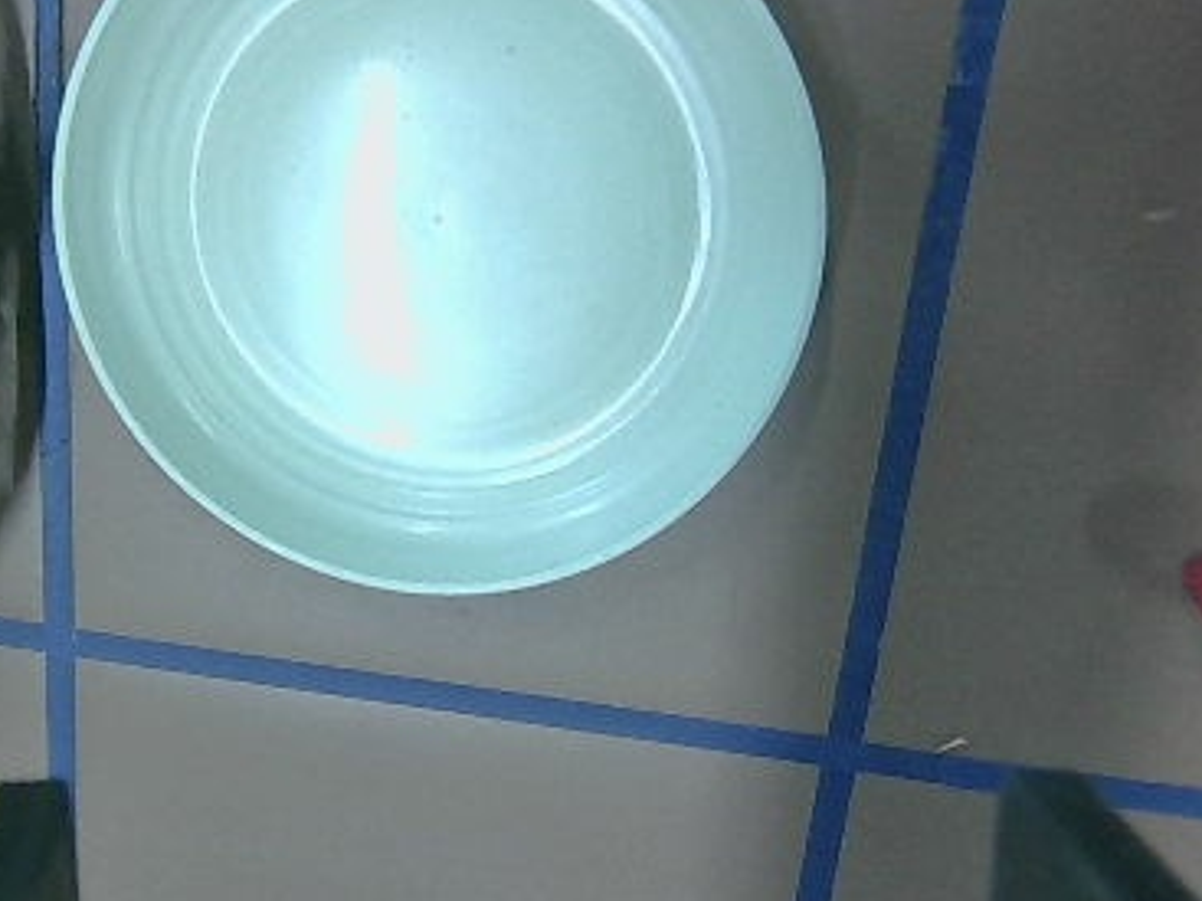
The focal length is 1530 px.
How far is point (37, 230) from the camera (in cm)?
43.0
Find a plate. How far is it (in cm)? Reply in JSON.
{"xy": [437, 204], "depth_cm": 40.1}
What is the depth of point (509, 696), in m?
0.453
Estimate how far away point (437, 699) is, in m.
0.457
